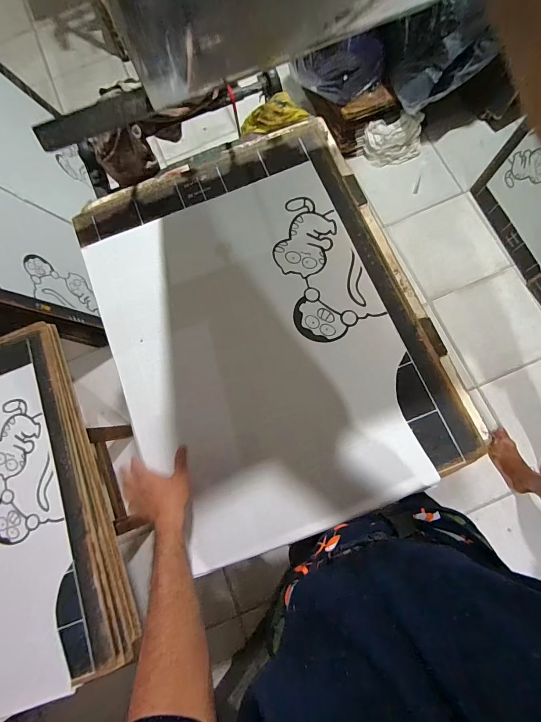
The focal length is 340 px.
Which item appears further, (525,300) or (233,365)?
(525,300)

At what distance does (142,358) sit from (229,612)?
1110 mm

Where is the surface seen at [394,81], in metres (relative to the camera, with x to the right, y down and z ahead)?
(0.513, -1.155, 1.391)

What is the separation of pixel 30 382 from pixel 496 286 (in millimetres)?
1734

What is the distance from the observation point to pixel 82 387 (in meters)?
1.429

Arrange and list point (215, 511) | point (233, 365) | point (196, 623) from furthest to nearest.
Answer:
1. point (233, 365)
2. point (215, 511)
3. point (196, 623)

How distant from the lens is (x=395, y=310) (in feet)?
2.217

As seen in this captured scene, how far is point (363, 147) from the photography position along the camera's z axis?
5.120 ft

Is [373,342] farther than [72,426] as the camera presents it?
No

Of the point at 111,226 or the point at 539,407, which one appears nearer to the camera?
the point at 111,226

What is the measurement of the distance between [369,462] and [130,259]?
643 millimetres

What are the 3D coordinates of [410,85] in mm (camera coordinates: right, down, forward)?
(577, -1135, 1385)

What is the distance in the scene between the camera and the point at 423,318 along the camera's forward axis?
671 millimetres

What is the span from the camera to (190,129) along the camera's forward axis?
69.37 inches

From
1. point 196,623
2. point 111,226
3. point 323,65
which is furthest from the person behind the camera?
point 323,65

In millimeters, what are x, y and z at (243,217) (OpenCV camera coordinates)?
(-58, -312, 733)

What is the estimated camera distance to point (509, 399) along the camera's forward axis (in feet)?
4.452

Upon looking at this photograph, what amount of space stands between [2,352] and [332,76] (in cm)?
153.1

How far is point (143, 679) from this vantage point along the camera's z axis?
0.353 m

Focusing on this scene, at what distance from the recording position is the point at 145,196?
75.6 centimetres

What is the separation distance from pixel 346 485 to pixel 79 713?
163.7cm

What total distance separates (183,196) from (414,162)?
49.79 inches

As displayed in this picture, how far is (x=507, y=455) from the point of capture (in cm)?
129.3
